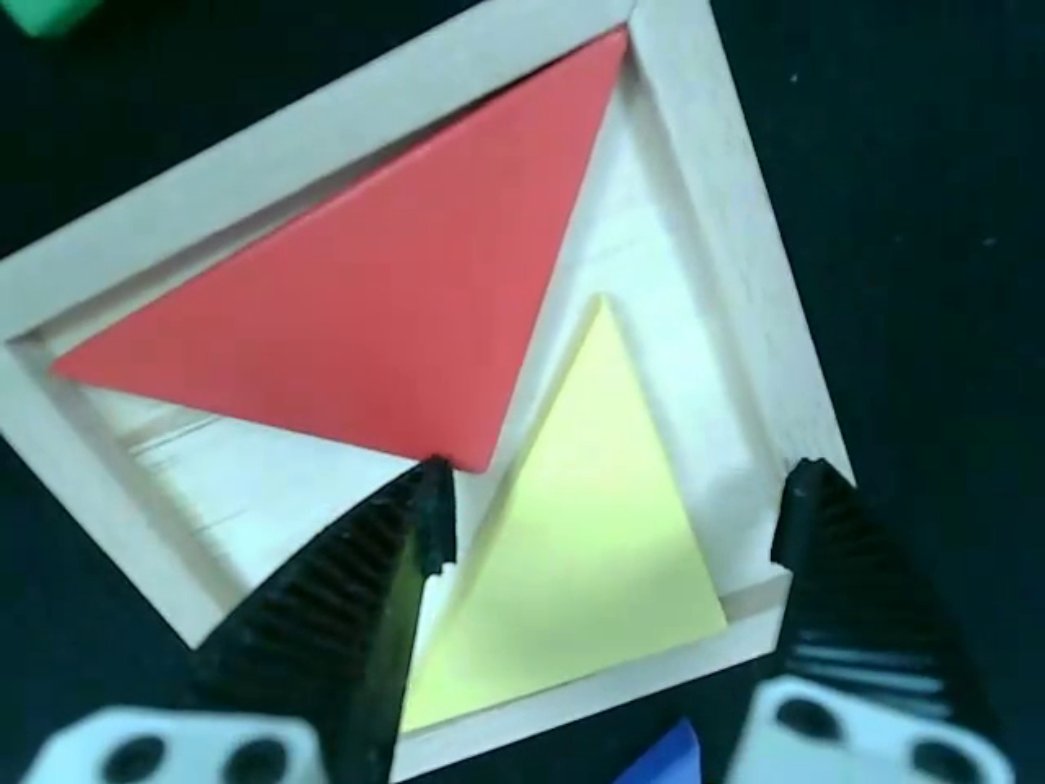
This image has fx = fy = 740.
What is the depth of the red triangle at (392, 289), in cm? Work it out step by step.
Physical size ≈ 5.1 cm
Endpoints: (337, 197), (490, 453)
Apparent size = √((490 - 337)² + (453 - 197)²) = 298 px
Depth = focal length × physical size / apparent size = 740 × 5.1 / 298 = 12.7 cm
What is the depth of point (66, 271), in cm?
11.5
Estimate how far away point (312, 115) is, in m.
0.107
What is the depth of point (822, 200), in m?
0.119
